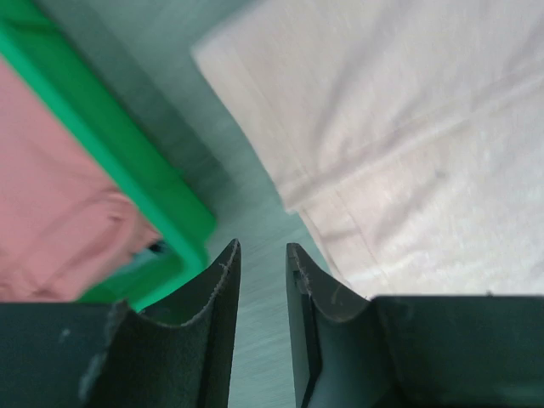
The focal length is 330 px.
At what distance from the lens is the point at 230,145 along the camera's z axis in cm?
23.2

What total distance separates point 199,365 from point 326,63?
0.185 metres

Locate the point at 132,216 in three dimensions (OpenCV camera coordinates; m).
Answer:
(-0.096, 0.007, 0.226)

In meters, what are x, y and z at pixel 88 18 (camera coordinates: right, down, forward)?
(-0.123, -0.126, 0.221)

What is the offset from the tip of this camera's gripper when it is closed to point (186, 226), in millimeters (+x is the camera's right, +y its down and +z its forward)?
(-49, -6, 54)

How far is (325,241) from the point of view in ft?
0.795

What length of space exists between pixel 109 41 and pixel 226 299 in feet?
0.704

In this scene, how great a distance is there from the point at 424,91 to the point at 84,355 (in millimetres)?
205

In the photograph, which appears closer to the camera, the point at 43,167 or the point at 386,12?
the point at 386,12

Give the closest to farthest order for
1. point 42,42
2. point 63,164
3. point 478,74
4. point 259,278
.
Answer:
point 478,74 → point 42,42 → point 63,164 → point 259,278

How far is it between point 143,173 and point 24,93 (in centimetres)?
10.3

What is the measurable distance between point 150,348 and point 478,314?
0.039 m

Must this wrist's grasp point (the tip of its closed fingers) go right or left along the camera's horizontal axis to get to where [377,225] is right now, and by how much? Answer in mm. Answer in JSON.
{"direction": "right", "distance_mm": 75}

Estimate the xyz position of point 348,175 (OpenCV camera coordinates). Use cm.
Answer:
(5.0, -2.0, 22.0)

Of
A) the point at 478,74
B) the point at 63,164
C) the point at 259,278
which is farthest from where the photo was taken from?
the point at 259,278

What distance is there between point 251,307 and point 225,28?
21.1 centimetres

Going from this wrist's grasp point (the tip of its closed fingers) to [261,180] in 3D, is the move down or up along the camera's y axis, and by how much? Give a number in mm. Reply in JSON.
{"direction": "up", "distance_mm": 36}

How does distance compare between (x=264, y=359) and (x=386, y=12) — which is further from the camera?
(x=264, y=359)

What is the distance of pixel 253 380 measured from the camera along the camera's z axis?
318mm

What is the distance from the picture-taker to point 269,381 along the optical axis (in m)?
0.313

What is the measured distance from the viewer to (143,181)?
19.4 centimetres

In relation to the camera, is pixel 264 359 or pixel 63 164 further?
pixel 264 359

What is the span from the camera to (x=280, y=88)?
20.9cm

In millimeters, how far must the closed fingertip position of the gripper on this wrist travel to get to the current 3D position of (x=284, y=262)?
112

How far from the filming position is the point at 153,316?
0.071m

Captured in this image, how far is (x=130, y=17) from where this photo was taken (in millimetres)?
214

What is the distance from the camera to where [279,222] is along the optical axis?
0.246 meters
